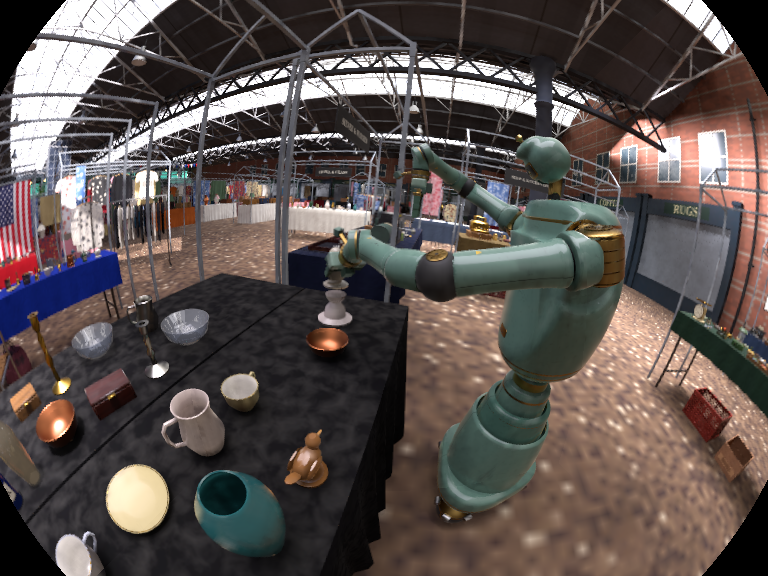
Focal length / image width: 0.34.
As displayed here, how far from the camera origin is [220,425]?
0.352 m

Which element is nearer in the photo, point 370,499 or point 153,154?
point 370,499

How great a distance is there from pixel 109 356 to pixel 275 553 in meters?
0.753

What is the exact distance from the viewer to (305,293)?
3.646ft

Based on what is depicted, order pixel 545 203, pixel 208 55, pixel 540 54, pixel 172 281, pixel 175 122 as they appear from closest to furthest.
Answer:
pixel 545 203, pixel 172 281, pixel 540 54, pixel 208 55, pixel 175 122

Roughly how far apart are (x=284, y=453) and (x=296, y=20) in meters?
9.087

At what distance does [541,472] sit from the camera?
96.7 cm

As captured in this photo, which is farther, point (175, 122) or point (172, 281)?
point (175, 122)

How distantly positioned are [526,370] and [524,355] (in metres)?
0.055

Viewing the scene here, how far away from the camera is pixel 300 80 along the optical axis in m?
0.936

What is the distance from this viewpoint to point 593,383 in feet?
5.505

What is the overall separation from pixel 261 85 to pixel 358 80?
23.661ft

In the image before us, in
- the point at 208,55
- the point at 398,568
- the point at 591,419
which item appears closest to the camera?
the point at 398,568

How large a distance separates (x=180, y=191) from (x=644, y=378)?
1857.2 cm

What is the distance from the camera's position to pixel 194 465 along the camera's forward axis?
0.962ft

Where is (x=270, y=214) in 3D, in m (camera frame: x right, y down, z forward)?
(-5.030, -3.257, 10.396)

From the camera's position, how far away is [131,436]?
27.9cm

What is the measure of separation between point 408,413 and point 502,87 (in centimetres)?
1533.5

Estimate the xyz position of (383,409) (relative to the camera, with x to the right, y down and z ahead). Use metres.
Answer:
(-0.001, 0.299, 0.589)

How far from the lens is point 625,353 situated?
2141 mm

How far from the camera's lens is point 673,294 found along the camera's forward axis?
13.300 ft

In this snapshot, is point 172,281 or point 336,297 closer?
point 336,297

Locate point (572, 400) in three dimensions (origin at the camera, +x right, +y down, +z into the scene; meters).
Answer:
(1.469, 0.877, 1.506)
